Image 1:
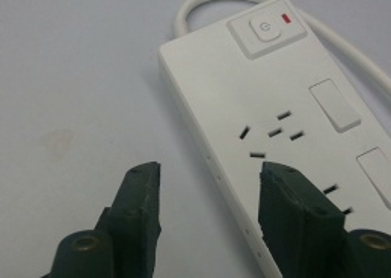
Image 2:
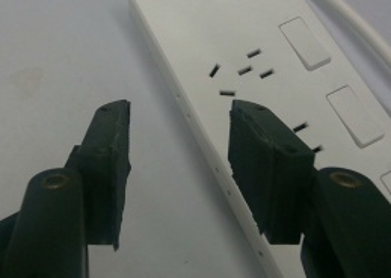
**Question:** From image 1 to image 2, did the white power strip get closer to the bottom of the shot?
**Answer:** No

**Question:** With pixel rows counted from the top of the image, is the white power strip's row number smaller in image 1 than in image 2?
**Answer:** No

